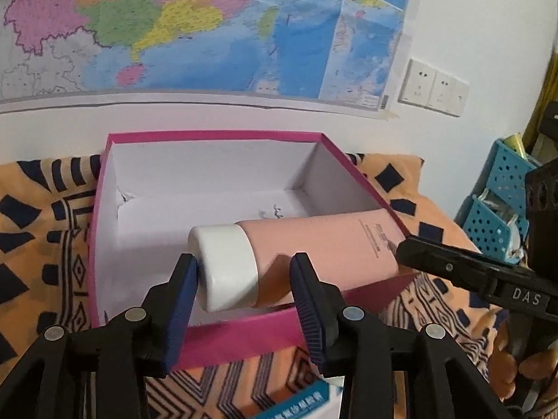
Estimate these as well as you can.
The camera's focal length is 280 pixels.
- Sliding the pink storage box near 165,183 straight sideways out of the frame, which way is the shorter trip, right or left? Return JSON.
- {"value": "left"}
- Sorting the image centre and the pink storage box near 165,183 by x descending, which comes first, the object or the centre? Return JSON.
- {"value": "the centre"}
